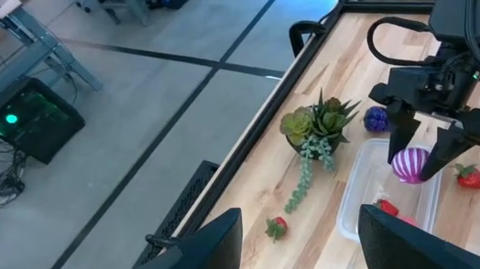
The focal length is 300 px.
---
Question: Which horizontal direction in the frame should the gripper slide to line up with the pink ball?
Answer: right

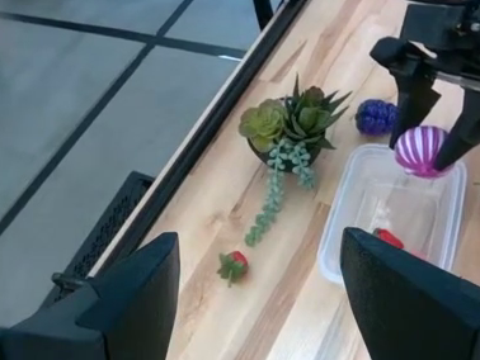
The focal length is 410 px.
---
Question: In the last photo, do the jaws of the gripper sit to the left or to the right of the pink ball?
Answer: left

